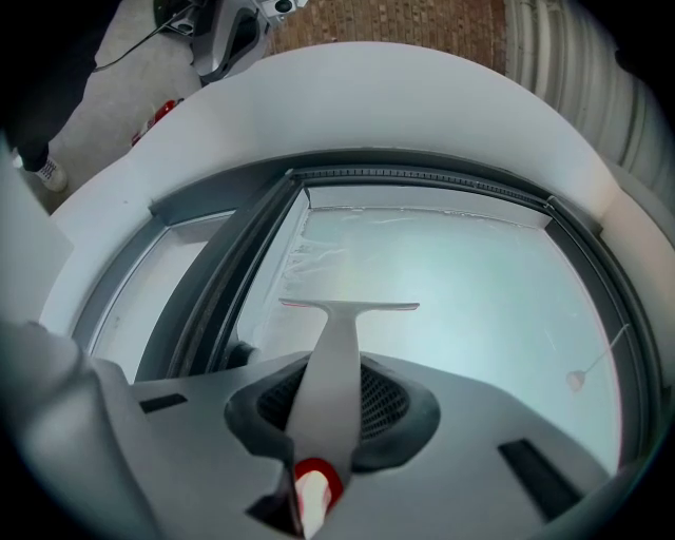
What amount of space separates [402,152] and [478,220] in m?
0.245

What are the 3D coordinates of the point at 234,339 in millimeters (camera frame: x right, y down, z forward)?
(-102, 67, 133)

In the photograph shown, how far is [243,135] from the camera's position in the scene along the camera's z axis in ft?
0.997

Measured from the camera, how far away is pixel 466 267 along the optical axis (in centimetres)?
22.1

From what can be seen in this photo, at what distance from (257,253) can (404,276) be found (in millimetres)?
202

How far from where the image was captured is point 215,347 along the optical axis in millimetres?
113

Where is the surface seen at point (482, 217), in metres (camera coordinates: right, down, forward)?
(0.366, -0.135, 0.309)

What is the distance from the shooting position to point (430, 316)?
0.177m

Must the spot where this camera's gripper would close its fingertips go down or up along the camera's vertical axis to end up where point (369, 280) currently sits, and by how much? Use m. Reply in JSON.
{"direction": "up", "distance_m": 0.040}

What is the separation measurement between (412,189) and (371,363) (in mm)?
349

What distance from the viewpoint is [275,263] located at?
0.222 metres

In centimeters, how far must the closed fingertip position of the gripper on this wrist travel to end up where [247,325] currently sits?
10.3

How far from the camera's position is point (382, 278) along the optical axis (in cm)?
22.2

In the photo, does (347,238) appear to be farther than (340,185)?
No

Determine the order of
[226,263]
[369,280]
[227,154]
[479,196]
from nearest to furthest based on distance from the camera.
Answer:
[226,263] → [369,280] → [479,196] → [227,154]

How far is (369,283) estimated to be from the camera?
21.9cm

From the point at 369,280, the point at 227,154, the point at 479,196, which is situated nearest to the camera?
the point at 369,280

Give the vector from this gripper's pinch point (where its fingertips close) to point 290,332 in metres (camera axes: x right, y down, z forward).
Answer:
(-0.050, 0.022, 0.074)

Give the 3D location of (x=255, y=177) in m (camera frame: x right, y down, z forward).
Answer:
(-0.218, -0.247, 0.358)

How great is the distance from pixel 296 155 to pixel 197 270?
0.325m

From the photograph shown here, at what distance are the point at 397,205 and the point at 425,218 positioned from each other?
7.2cm

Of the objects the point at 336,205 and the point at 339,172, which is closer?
the point at 339,172

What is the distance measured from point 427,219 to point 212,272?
0.389 metres

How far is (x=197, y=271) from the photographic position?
0.157m

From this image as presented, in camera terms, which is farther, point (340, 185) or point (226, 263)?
point (340, 185)

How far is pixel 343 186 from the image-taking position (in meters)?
0.322

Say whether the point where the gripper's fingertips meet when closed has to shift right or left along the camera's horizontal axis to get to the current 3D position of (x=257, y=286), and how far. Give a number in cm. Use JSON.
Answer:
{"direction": "left", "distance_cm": 8.9}
